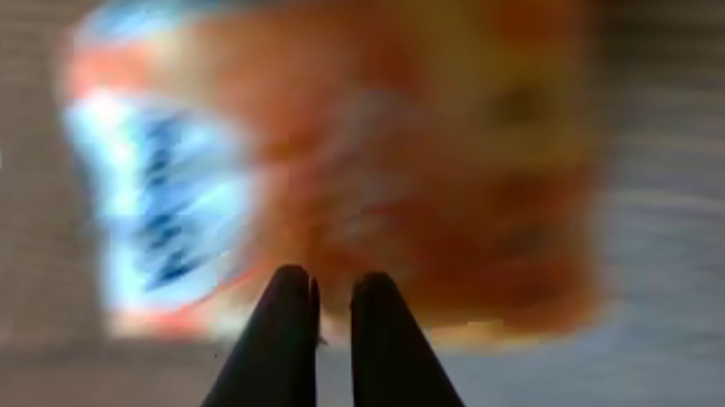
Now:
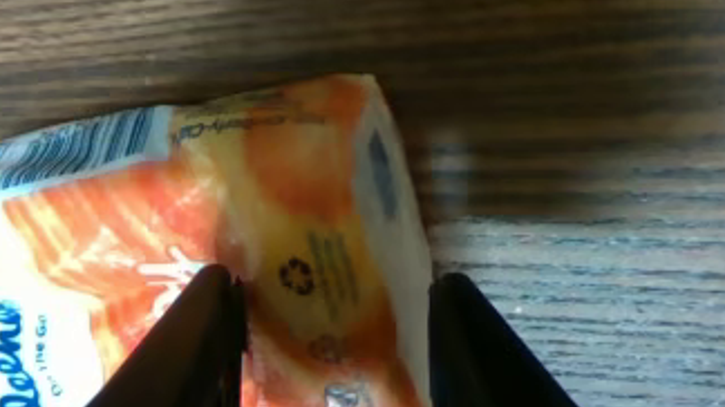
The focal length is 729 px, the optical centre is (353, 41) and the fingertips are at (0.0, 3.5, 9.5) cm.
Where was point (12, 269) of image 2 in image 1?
[185, 93]
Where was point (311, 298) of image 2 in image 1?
[502, 133]
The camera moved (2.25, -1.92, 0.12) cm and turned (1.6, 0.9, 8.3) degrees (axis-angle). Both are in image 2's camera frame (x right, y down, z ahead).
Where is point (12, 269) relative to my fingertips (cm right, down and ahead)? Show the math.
Match in image 1: (185, 93)
Lens distortion: small
Without the rotation = (185, 93) rotated by (-1.6, -0.9, -8.3) degrees = (183, 138)
Disparity in x = 183 - 12 = 171 px
Pixels from centre = 183 - 353 = -170 px
Depth = (focal length · move right - pixels from centre · move ahead) / disparity = (729 · 2.25 - (-170) · 0.12) / 171 = (1640.25 - (-20.4)) / 171 = 1660.65 / 171 = 9.7 cm
Right of the camera = (x - centre x) · depth / focal length = (12 - 353) · 9.7 / 729 = -4.5 cm
Down from the camera = (y - centre y) · depth / focal length = (269 - 41) · 9.7 / 729 = 3.0 cm
Offset = (right, down, depth) - fingertips = (-4.5, 3.0, 9.7) - (0.0, 3.5, 9.5) = (-4.5, -0.5, 0.2) cm
Between the fingers? maybe
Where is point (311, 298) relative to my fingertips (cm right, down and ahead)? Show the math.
Match in image 1: (502, 133)
Lens distortion: small
Without the rotation = (502, 133) rotated by (-1.6, -0.9, -8.3) degrees = (504, 132)
Disparity in x = 504 - 311 = 193 px
Pixels from centre = 504 - 353 = 151 px
Depth = (focal length · move right - pixels from centre · move ahead) / disparity = (729 · 2.25 - 151 · 0.12) / 193 = (1640.25 - 18.12) / 193 = 1622.13 / 193 = 8.4 cm
Right of the camera = (x - centre x) · depth / focal length = (311 - 353) · 8.4 / 729 = -0.5 cm
Down from the camera = (y - centre y) · depth / focal length = (298 - 41) · 8.4 / 729 = 3.0 cm
Offset = (right, down, depth) - fingertips = (-0.5, 3.0, 8.4) - (0.0, 3.5, 9.5) = (-0.5, -0.5, -1.1) cm
Between the fingers? yes
